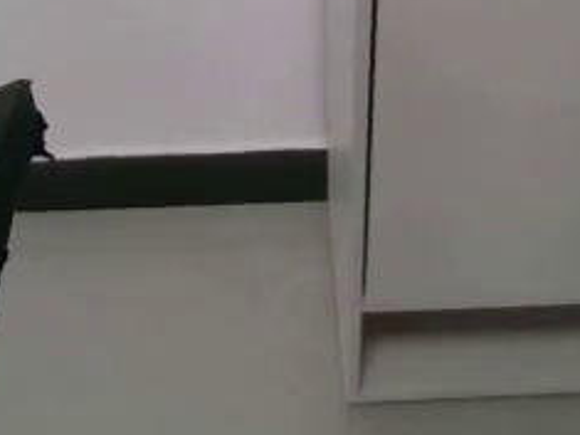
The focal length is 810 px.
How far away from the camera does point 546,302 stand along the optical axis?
1.963ft

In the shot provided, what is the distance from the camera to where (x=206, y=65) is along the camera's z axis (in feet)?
2.380

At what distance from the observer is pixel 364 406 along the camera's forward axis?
2.242 ft

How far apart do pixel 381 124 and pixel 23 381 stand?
1.364 feet

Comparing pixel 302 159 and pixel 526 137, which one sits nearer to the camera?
pixel 526 137

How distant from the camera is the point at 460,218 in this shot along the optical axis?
20.76 inches

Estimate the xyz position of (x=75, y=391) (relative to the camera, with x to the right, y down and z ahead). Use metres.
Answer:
(-0.184, 0.146, 0.694)

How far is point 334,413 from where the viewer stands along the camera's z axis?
681mm

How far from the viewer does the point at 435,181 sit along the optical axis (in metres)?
0.503

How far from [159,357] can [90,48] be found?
0.281 meters

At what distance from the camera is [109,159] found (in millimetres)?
783

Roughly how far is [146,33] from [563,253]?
0.394 m

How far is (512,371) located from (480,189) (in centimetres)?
23.4

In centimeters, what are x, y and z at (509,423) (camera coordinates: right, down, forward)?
(17.8, 16.6, 67.5)

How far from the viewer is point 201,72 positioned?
2.399ft

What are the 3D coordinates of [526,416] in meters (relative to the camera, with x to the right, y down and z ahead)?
(0.193, 0.161, 0.678)

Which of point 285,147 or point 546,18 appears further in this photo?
point 285,147

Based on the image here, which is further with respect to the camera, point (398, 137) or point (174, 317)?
point (174, 317)

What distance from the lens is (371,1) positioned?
408 mm

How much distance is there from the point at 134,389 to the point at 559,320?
1.199ft

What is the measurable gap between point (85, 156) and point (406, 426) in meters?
0.390
